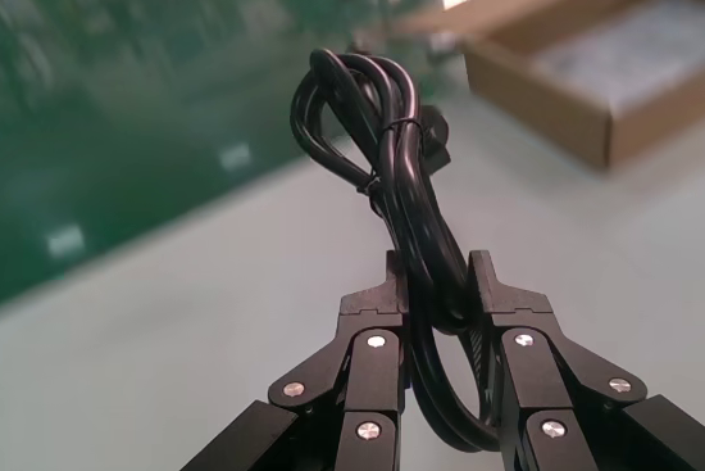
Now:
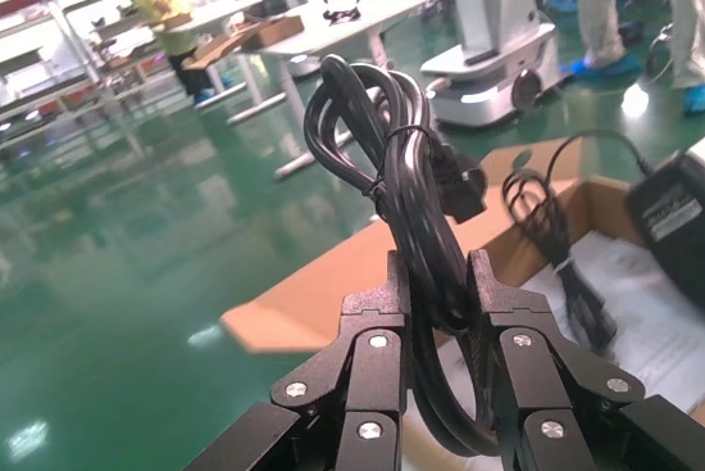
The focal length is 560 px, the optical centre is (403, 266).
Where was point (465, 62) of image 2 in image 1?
out of view
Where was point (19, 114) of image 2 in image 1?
out of view
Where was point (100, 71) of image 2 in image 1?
out of view
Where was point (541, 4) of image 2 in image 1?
out of view
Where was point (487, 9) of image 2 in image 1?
out of view
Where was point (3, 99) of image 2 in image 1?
out of view
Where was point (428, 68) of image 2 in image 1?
out of view
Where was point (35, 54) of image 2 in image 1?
out of view
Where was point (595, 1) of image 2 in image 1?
out of view
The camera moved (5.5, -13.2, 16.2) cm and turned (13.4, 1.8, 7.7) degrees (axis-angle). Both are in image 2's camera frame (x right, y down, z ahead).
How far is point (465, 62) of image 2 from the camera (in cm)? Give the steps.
In image 1: out of view, so can't triangulate
Depth ~ 244.8 cm
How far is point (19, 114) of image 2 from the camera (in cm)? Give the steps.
In image 1: out of view, so can't triangulate
Depth ~ 532.2 cm
